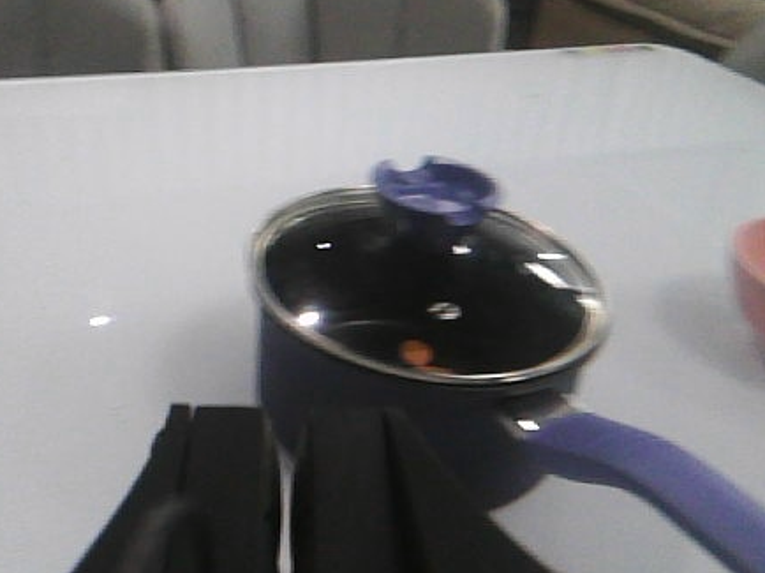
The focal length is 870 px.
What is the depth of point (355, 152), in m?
0.770
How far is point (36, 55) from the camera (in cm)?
107.3
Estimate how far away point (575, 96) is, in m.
0.929
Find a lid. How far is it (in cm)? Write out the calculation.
Location: (506, 305)
Edge pixels: (260, 233), (603, 305)
Size in pixels = √((603 − 260)² + (305 − 233)²) = 350 px
Physical size ≈ 17.1 cm
Distance = focal length × physical size ÷ size in pixels = 870 × 17.1 ÷ 350 = 42.5 cm
